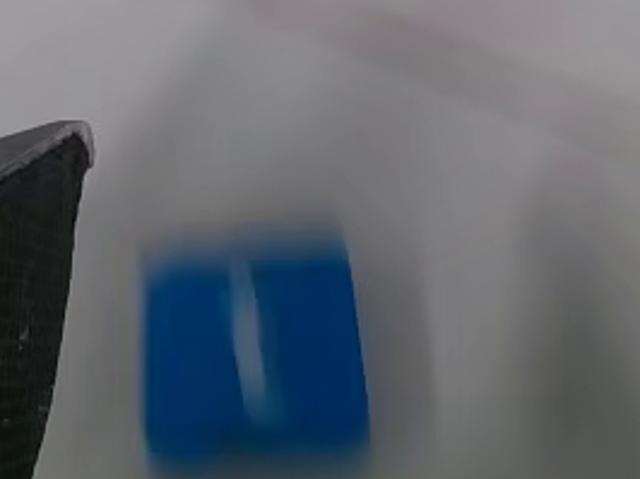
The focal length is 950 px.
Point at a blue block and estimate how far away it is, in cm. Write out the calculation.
Pixel: (251, 345)
Endpoints: (144, 359), (360, 342)
Apparent span = √((360 - 144)² + (359 - 342)²) = 217 px
Real span ≈ 2.7 cm
Distance = focal length × real span / apparent span = 950 × 2.7 / 217 = 11.8 cm
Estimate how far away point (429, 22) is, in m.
0.17
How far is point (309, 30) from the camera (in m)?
0.17
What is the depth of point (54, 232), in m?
0.09
